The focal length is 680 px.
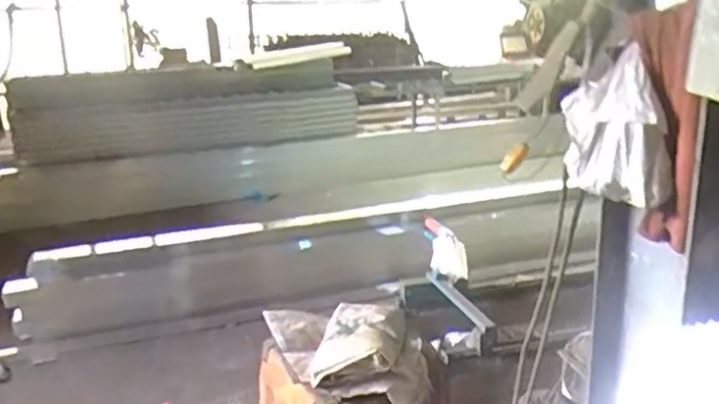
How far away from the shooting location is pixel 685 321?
115.9 cm

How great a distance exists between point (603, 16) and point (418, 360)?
4.105 ft

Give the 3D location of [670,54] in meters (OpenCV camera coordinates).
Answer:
(0.523, -0.248, 1.146)

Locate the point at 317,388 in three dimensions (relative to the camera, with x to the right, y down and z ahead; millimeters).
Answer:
(-118, 531, 1938)

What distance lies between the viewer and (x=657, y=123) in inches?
45.56

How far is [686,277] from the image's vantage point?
3.794ft

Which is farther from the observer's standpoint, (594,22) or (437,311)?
(437,311)

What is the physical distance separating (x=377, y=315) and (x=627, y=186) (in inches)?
53.83

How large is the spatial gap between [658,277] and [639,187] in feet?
0.643

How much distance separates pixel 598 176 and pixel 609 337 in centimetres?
38.6

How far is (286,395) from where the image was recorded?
2.178 m

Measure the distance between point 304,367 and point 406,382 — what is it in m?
0.377

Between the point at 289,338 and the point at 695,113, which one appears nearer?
the point at 695,113

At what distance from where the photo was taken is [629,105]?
3.895ft

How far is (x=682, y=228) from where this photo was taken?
1.141m

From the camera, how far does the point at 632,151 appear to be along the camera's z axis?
1.177m

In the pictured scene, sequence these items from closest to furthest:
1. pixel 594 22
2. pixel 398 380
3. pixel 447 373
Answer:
1. pixel 594 22
2. pixel 398 380
3. pixel 447 373

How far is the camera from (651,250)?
1.276 metres

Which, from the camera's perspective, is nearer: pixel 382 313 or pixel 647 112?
pixel 647 112

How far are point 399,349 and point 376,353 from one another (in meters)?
0.453

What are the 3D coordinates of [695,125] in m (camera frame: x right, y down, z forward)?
(0.541, -0.124, 1.094)

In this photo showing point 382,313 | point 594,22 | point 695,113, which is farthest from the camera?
point 382,313

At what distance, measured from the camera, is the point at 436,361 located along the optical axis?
7.420ft
